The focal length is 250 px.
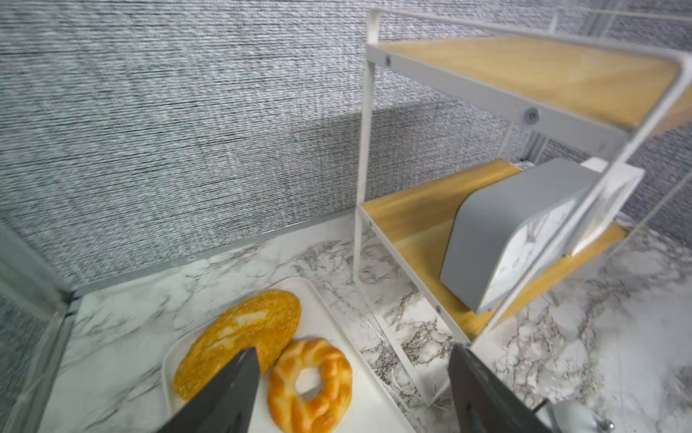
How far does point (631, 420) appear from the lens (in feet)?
0.990

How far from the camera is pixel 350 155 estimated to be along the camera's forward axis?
552 millimetres

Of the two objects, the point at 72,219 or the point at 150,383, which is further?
the point at 72,219

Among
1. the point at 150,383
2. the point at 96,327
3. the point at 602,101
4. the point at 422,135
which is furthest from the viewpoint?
the point at 422,135

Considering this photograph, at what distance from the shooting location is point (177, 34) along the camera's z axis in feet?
1.115

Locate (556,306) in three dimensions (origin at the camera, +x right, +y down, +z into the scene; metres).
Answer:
(0.351, 0.141, 0.411)

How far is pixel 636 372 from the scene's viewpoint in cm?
34.1

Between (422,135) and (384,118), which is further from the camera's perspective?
(422,135)

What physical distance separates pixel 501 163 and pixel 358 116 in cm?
27.6

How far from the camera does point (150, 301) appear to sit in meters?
0.397

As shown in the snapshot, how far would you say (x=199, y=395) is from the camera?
2.70 inches

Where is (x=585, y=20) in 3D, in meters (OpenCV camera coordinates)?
(0.586, -0.450, 0.605)

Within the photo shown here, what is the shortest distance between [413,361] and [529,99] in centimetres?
32.5

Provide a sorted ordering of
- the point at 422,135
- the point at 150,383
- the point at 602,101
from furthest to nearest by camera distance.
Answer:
the point at 422,135 → the point at 150,383 → the point at 602,101

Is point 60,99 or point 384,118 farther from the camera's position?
point 384,118

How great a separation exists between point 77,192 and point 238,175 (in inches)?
8.90

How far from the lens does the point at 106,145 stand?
1.215 feet

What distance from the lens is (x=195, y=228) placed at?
1.589ft

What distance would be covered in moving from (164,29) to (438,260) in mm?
439

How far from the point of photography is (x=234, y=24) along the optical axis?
1.187 ft

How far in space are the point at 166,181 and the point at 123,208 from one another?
78 mm

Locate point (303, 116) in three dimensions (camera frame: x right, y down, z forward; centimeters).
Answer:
(-7.8, -17.4, 46.7)

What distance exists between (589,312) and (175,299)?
2.206ft
